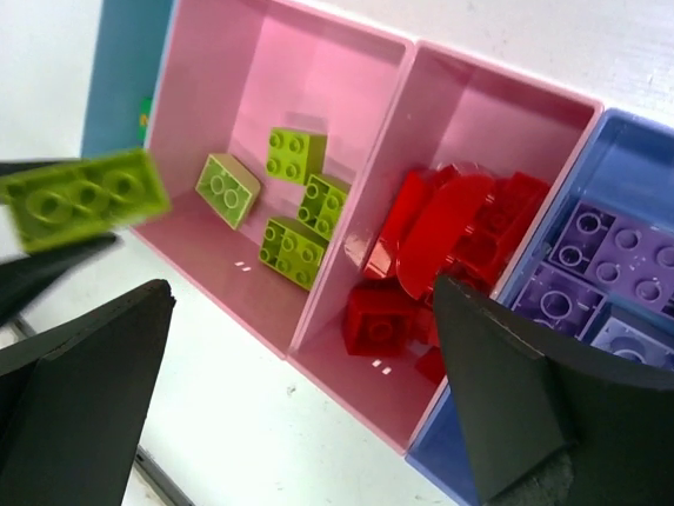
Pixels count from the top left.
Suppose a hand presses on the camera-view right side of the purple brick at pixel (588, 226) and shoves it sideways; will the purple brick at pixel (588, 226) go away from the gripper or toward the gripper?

toward the gripper

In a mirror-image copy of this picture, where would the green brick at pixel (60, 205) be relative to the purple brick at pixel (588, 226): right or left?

right

